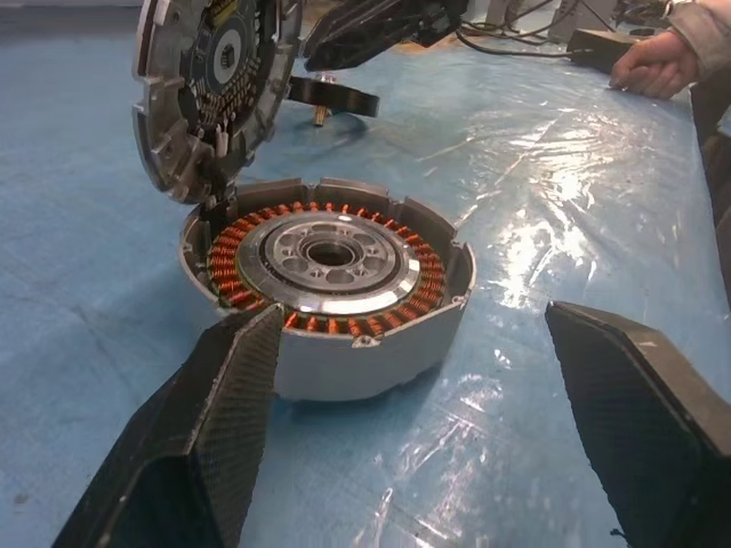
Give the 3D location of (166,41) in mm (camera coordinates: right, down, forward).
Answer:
(-45, -53, 99)

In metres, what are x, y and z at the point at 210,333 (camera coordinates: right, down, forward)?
(-0.028, 0.010, 0.080)

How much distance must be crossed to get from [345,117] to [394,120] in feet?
0.135

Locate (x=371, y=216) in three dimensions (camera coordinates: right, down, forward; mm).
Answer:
(2, -24, 176)

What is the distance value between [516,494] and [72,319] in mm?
148

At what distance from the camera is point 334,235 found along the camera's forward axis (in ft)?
0.523

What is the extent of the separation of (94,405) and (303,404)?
2.26 inches

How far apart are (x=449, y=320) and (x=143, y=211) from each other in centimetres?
15.3

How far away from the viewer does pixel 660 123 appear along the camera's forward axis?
48.4 cm

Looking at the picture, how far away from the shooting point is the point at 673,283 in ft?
0.738

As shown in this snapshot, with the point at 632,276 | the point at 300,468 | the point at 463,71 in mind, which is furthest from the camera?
the point at 463,71

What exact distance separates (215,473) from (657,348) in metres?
0.071

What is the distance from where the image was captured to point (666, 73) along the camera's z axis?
570mm

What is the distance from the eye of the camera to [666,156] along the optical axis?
38.7cm

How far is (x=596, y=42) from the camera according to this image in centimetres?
68.5

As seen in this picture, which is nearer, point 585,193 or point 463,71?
point 585,193

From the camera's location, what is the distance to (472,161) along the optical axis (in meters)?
0.313

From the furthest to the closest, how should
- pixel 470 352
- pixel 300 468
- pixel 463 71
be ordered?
pixel 463 71, pixel 470 352, pixel 300 468

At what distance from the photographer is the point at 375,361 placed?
0.117 m

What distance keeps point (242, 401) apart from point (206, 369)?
0.40 inches

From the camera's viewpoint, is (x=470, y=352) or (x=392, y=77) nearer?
(x=470, y=352)

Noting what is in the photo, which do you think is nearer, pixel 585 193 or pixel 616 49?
pixel 585 193

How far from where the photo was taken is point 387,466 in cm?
12.2
